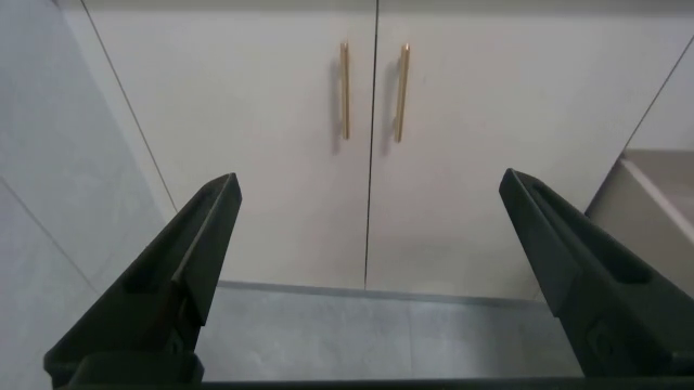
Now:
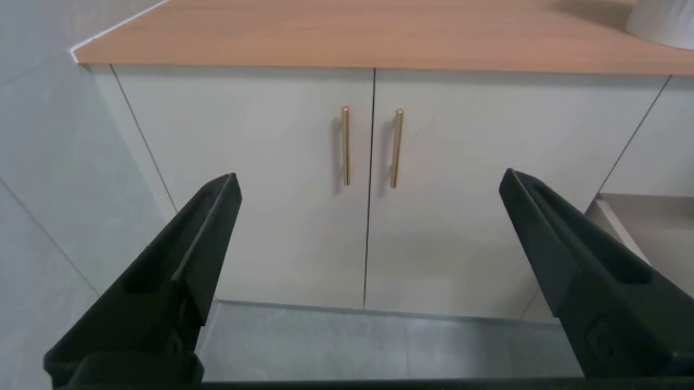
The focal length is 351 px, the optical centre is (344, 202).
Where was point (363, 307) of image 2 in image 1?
[364, 287]
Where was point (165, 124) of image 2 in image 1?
[146, 70]
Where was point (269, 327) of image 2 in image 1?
[264, 311]
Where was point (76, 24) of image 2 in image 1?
out of view
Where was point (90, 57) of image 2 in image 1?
out of view
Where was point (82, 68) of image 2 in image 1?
[50, 3]
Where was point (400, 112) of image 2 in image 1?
[406, 48]
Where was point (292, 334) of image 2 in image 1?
[288, 317]
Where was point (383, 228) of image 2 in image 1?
[386, 193]
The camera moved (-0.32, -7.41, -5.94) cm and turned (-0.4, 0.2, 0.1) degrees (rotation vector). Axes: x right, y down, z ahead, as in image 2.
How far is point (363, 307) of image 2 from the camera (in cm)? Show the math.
Match in image 1: (364, 287)
Lens distortion: small
Without the rotation = (364, 287) rotated by (0.4, -0.2, -0.1) degrees = (363, 284)
Shift in y = 284 - 307 = -23 px
Pixels from centre = 284 - 202 = 82 px
Depth = (focal length * move down - pixels from centre * move ahead) / shift = (351 * (-7.41) - 82 * (-5.94)) / (-23) = (-2600.91 - (-487.08)) / (-23) = -2113.83 / (-23) = 91.9 cm
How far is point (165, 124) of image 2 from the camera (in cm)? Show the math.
Match in image 1: (146, 70)
Lens distortion: small
Without the rotation = (146, 70) rotated by (0.4, -0.2, -0.1) degrees = (144, 67)
Shift in y = 67 - 124 = -57 px
Pixels from centre = 67 - 202 = -135 px
Depth = (focal length * move down - pixels from centre * move ahead) / shift = (351 * (-7.41) - (-135) * (-5.94)) / (-57) = (-2600.91 - 801.9) / (-57) = -3402.81 / (-57) = 59.7 cm
